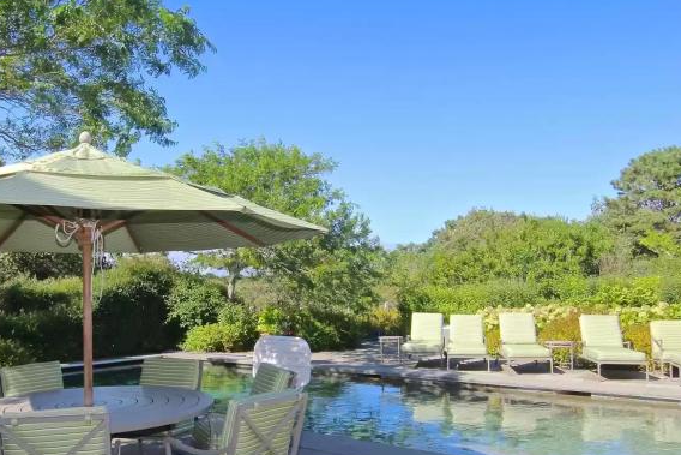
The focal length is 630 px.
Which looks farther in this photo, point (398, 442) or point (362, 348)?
point (362, 348)

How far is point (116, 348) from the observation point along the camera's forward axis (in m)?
14.3

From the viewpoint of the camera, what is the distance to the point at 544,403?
9067mm

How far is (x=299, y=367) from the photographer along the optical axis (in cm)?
808

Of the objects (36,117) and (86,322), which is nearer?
(86,322)

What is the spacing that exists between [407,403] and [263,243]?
4.74 metres

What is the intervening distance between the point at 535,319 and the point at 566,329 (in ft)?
3.63

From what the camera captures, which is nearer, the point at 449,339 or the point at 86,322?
the point at 86,322

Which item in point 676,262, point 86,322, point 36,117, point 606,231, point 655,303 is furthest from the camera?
point 606,231

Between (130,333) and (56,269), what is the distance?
139 inches

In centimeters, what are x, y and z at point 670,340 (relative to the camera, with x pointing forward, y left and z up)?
(1051, -538, -186)

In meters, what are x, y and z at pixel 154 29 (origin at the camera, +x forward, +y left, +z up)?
(8.52, 2.53, 2.67)

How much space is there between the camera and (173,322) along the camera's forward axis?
15.4m

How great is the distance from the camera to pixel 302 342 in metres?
8.11

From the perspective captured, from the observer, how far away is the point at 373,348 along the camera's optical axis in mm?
15720

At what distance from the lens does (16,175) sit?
11.6ft

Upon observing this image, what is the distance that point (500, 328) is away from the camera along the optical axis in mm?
12081

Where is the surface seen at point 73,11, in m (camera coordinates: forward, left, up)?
(7.65, 3.27, 2.64)

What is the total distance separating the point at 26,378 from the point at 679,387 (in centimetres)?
872

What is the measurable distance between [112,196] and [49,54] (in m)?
5.85

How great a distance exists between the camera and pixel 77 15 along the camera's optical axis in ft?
25.2

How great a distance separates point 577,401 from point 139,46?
313 inches

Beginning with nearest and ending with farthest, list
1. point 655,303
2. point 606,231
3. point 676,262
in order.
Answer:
1. point 655,303
2. point 676,262
3. point 606,231
